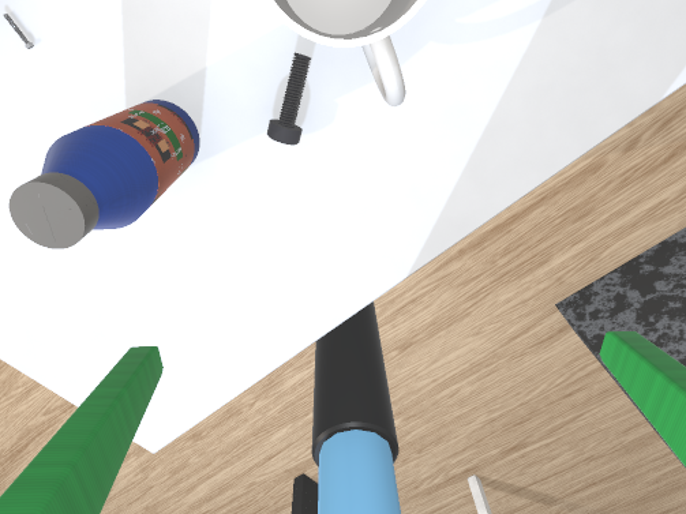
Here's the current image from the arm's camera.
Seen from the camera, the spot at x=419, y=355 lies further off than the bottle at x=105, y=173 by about 128.9 centimeters.
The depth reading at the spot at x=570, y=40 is 28.6 centimeters.
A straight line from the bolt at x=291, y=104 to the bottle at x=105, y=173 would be 13.1 centimeters long.
